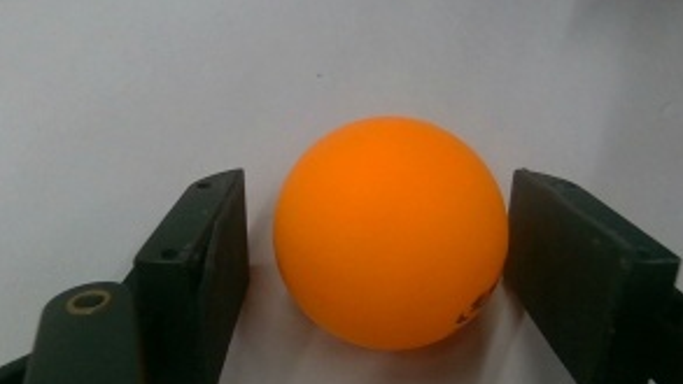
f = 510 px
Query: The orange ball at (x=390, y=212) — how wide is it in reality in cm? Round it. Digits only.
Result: 4
